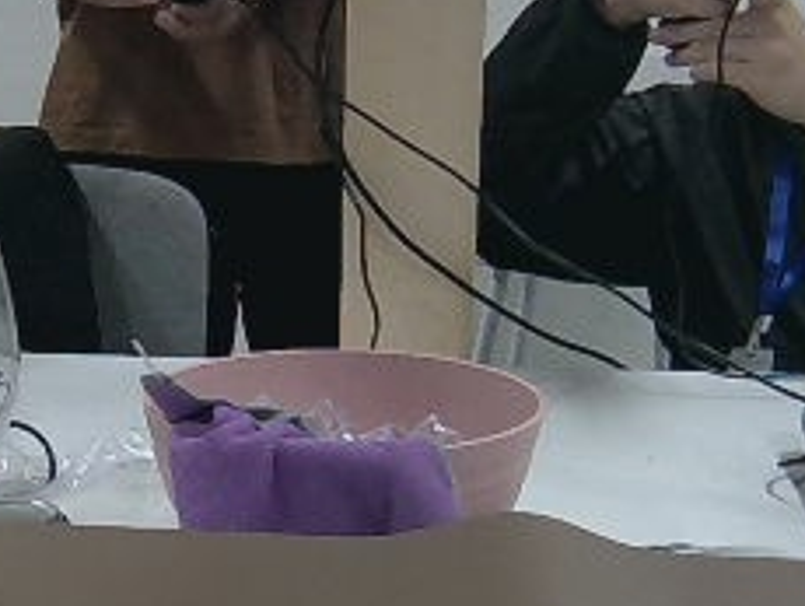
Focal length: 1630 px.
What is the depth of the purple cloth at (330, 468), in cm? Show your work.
Actual span ~ 12.3 cm
Edges: (170, 462), (450, 474)
Apparent span = sqrt((450 - 170)**2 + (474 - 462)**2) = 280 px
Distance from the camera = focal length * actual span / apparent span = 1630 * 12.3 / 280 = 71.6 cm
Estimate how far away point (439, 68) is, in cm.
111.8
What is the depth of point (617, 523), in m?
0.92
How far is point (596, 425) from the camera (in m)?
1.10
